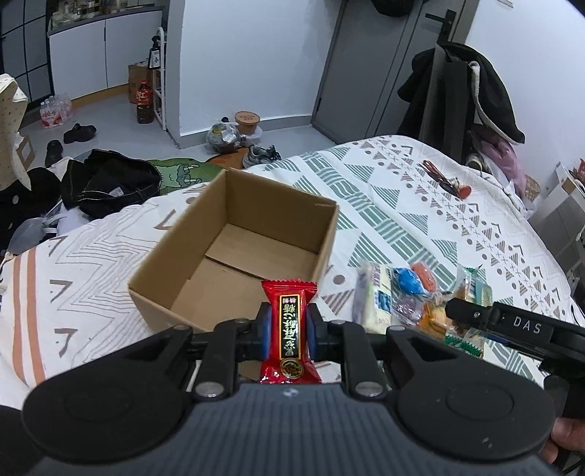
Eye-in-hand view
Q1. Kindly provide the distance between the spot at [233, 388] and the spot at [501, 189].
1: 867 millimetres
2: 4533 millimetres
3: 2611 millimetres
4: 1504 millimetres
A1. 1

Q2. Kindly provide the distance between the spot at [305, 128] and the spot at [226, 104].
1: 621 millimetres
2: 221 millimetres
3: 371 millimetres
4: 132 millimetres
A2. 1

Q3. Kindly provide the distance between the spot at [363, 309] and the spot at [338, 262].
1: 813 millimetres
2: 190 millimetres
3: 393 millimetres
4: 92 millimetres
A3. 4

